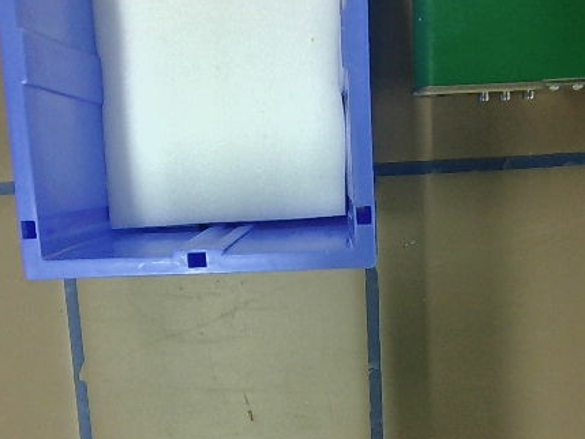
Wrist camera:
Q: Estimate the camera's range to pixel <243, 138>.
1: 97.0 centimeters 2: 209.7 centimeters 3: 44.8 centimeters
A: 3: 44.8 centimeters
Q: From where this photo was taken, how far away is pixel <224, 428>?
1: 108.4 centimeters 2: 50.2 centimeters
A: 2: 50.2 centimeters
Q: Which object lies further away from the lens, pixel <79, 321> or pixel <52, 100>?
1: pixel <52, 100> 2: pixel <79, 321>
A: 2: pixel <79, 321>
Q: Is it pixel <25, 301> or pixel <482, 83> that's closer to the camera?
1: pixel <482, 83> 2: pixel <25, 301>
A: 1: pixel <482, 83>
